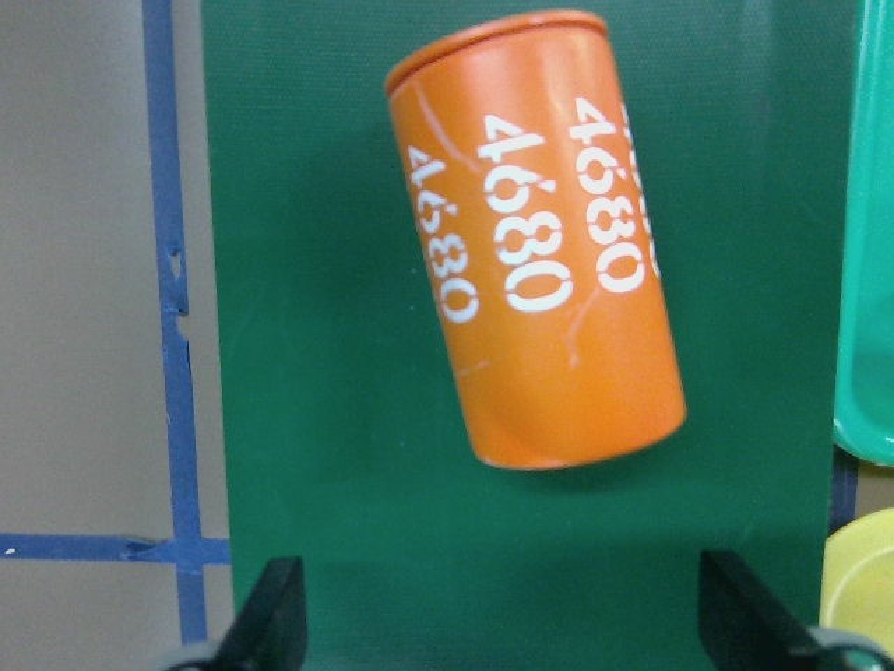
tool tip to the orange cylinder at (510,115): 0.106 m.
